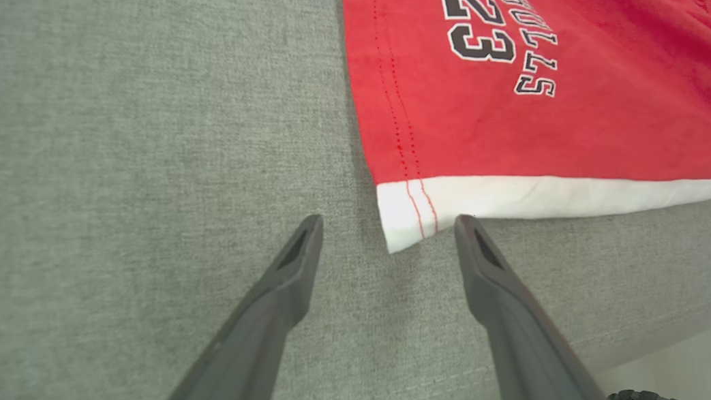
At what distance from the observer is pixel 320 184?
0.110m

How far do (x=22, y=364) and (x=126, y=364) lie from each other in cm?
2.3

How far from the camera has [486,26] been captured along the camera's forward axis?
5.06 inches

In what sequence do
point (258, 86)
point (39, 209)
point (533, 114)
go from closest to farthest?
point (39, 209), point (258, 86), point (533, 114)

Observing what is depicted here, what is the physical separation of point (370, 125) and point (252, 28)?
0.054 meters

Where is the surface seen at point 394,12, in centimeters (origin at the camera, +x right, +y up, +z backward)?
(1.5, 7.3, -12.5)

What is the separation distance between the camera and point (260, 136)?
108 mm

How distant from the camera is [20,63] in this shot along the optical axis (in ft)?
0.317

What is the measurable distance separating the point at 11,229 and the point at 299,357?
82 mm

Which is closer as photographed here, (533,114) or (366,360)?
(366,360)

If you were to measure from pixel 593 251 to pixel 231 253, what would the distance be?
0.474 ft

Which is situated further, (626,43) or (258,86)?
(626,43)

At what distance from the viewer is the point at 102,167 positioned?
96 millimetres

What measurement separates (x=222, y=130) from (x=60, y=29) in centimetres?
5.8

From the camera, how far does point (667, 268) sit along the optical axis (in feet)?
0.488

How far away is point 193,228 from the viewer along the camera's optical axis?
3.90 inches

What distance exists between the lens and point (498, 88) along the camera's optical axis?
128 mm

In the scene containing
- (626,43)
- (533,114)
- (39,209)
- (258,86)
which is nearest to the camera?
(39,209)

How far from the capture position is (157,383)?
0.094 m

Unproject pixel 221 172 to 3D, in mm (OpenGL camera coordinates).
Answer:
(-41, 8, -103)

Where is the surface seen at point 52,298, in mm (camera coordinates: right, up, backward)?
(-78, -26, -89)

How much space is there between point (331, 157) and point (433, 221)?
0.040 m

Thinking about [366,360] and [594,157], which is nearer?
[366,360]
